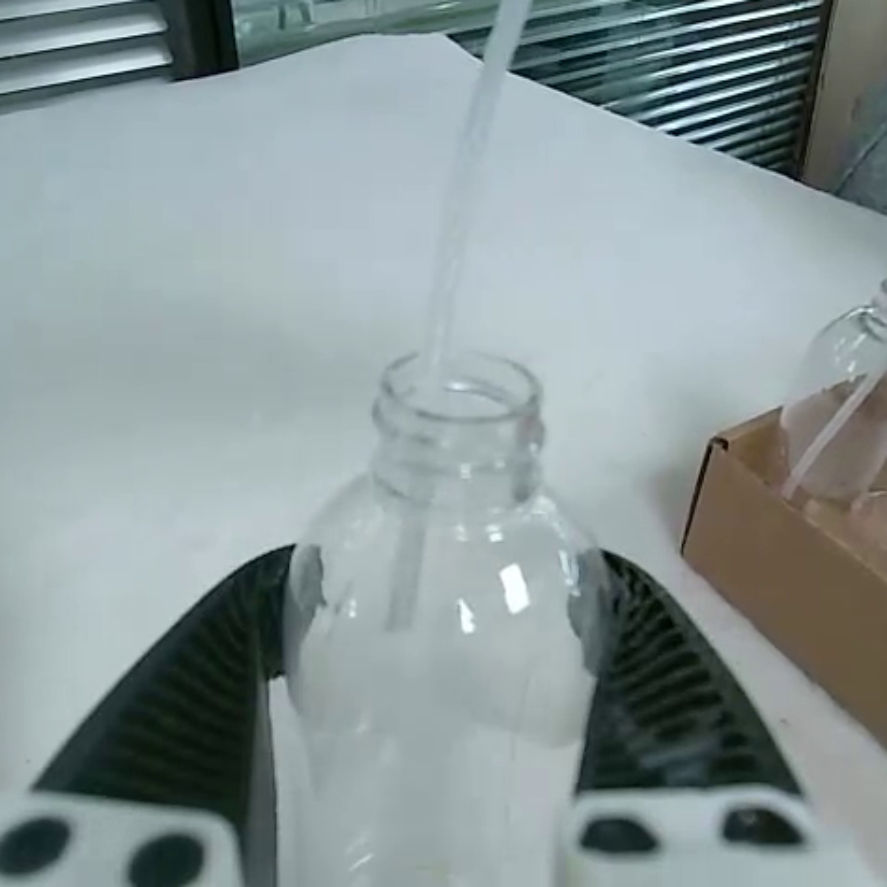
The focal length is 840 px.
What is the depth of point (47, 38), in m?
0.627
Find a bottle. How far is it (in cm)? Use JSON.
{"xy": [445, 592], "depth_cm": 12.2}
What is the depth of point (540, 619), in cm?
12.1
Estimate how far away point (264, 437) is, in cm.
31.9
